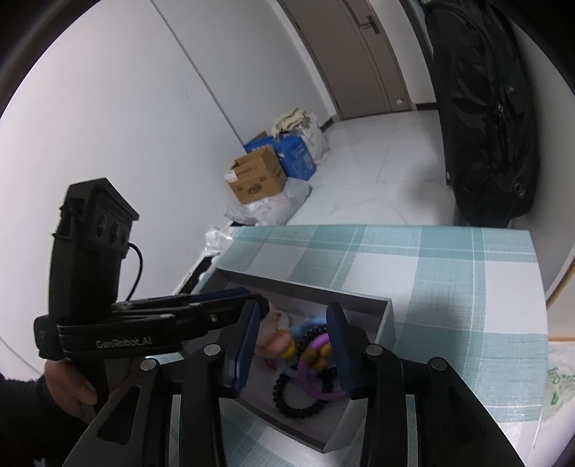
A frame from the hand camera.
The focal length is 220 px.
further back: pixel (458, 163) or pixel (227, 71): pixel (227, 71)
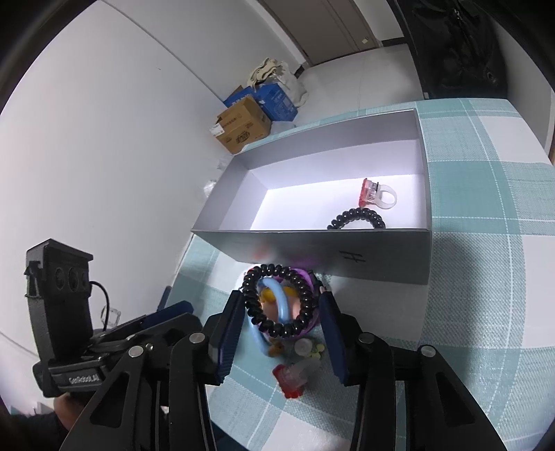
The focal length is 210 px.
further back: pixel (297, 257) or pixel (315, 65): pixel (315, 65)
